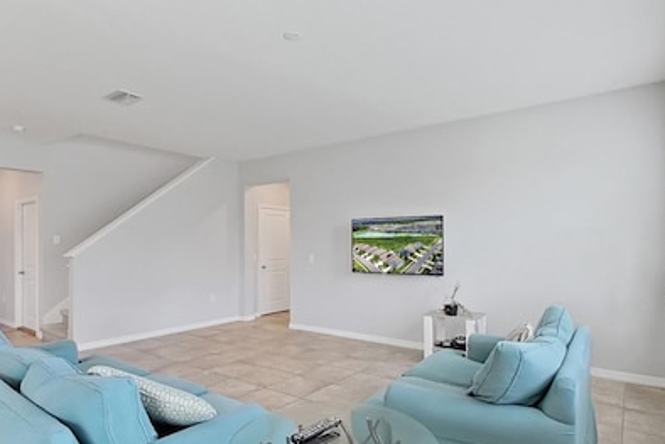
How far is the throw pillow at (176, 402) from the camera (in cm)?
176.6
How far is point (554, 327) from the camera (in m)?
2.60
